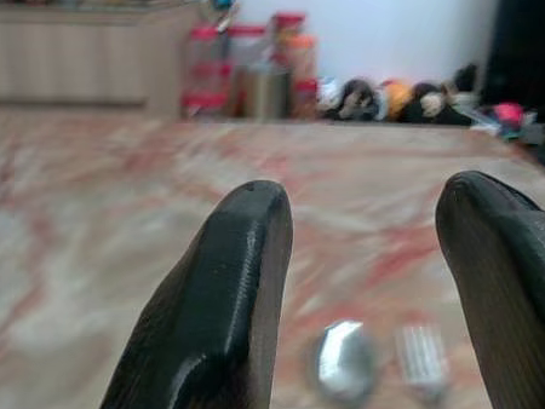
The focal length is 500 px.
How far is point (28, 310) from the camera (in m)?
0.374
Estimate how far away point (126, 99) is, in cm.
96.4
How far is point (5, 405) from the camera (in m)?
0.293
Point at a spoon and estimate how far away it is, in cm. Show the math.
Pixel: (344, 362)
Opposite edges: (317, 389), (375, 384)
Size in pixels = √((375 − 317)² + (389 − 384)²) = 58 px
True size ≈ 3.7 cm
Distance = focal length × true size / size in pixels = 500 × 3.7 / 58 = 31.9 cm
